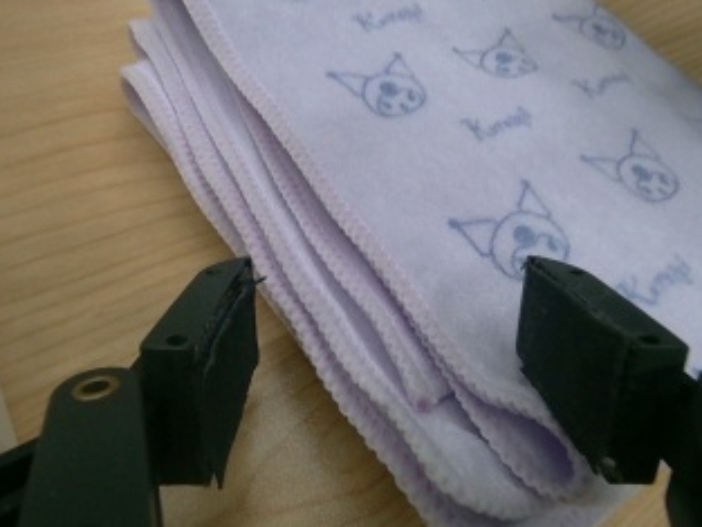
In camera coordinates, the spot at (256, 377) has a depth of 11.9 cm.
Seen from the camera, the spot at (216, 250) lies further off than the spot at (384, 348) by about 3.1 cm.
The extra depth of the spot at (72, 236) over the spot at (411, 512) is 2.4 cm.
